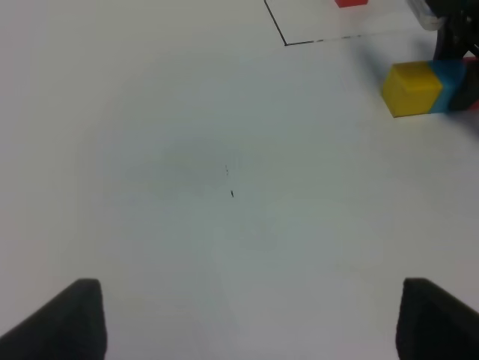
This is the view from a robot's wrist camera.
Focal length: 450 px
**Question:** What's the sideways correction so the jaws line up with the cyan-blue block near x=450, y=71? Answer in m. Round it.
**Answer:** Just about 0.21 metres to the right.

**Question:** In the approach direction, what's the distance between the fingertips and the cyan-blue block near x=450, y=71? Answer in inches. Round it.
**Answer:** Close to 14 inches.

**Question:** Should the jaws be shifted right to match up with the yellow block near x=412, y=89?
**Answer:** Yes

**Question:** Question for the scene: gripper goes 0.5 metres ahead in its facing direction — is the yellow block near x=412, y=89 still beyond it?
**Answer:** No

